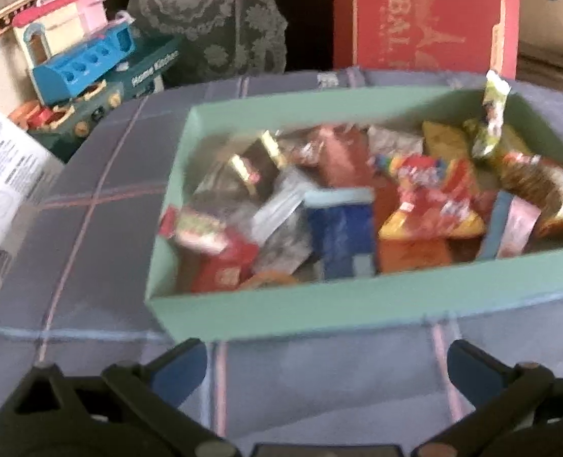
Is it the spot at x=412, y=58 or the spot at x=389, y=330 that's closer to the camera? Answer in JSON. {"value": "spot at x=389, y=330"}
Straight-line distance, the spot at x=232, y=304 to the spot at x=536, y=453? Give it in cm. A rough figure will do. Answer in JSON. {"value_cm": 20}
Which one is more in the foreground, the spot at x=232, y=304 or the spot at x=455, y=358? Answer in JSON. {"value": "spot at x=455, y=358"}
The spot at x=536, y=453 vs the spot at x=261, y=416: is the first one nearer the camera? Answer in JSON. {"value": true}
does the spot at x=72, y=205 sit further than 90 centimeters away from the lens
Answer in JSON. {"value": false}
How far is the spot at x=412, y=58 from the spot at x=72, y=205? Give it in cm. A rough figure will do. Answer in JSON. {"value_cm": 58}
how far apart the spot at x=261, y=416 and the spot at x=455, y=358
Give it in cm. A rough figure will do. Answer in JSON. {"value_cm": 15}
